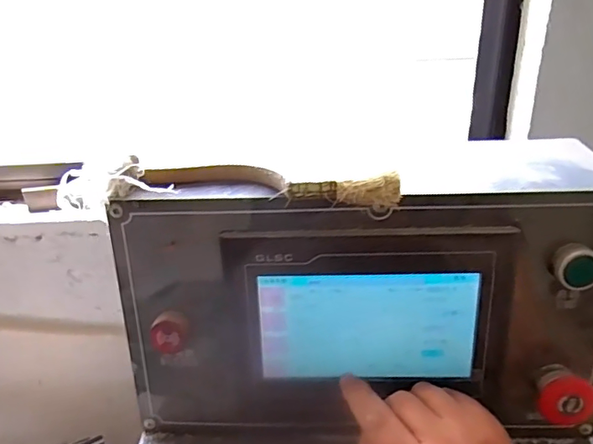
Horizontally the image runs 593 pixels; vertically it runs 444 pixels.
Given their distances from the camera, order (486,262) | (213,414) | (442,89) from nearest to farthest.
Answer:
(486,262)
(213,414)
(442,89)

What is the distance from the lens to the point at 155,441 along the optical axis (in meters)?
0.417

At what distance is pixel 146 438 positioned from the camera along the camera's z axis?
419 millimetres

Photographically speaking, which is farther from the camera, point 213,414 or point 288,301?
point 213,414

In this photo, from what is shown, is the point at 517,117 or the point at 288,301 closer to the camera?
the point at 288,301

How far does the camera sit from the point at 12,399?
1.019 m

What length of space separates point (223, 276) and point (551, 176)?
24.2 cm

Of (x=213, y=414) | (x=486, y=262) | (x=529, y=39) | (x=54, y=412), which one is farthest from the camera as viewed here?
(x=54, y=412)

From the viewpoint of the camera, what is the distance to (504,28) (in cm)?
74.6

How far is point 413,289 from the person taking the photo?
1.192 ft

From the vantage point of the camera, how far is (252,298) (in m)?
0.371

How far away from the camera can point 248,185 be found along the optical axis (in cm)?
36.2

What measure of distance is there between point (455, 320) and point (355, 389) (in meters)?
0.089

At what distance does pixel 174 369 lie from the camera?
40.1 centimetres

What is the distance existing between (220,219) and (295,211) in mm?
53

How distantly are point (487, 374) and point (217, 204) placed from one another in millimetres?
234

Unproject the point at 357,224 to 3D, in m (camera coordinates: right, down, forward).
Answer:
(0.042, 0.002, 0.355)

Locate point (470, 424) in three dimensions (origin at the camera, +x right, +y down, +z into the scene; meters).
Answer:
(0.110, 0.128, 0.327)

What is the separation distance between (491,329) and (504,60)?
21.11 inches

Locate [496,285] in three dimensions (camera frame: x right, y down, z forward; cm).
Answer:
(13.8, 4.4, 35.7)

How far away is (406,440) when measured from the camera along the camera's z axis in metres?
0.313

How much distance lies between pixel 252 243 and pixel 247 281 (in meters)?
0.032

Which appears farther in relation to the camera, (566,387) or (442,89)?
(442,89)
